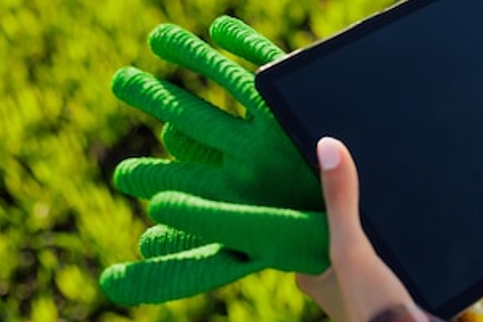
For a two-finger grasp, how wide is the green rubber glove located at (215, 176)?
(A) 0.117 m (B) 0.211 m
A

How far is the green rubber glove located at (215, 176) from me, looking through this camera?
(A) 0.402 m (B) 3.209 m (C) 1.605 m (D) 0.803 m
D

